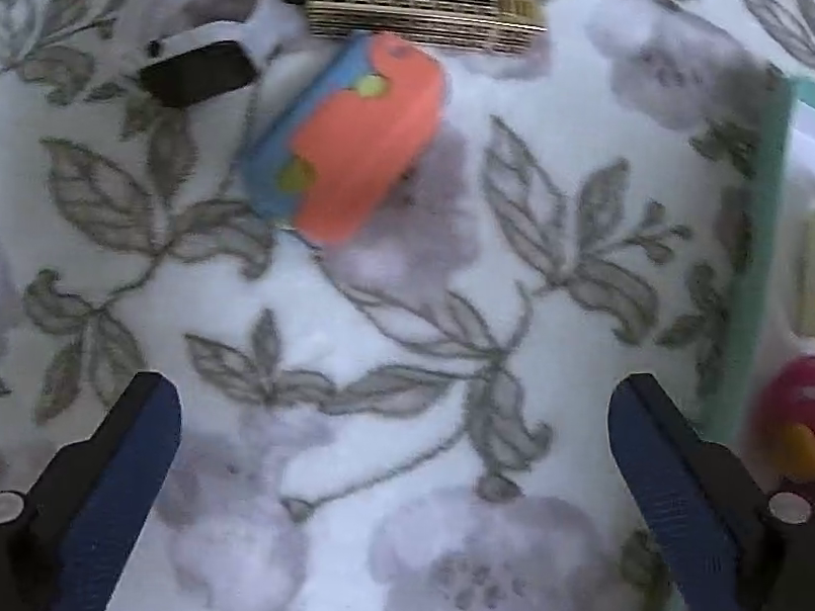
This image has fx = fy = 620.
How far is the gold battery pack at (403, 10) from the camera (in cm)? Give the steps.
Physical size ~ 7.9 cm
Endpoints: (304, 1), (545, 24)
Apparent size = sqrt((545 - 304)**2 + (24 - 1)**2) = 242 px
Distance = focal length * physical size / apparent size = 620 * 7.9 / 242 = 20.2 cm
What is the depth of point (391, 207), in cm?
19.2
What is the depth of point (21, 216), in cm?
18.2
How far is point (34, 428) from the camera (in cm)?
16.3
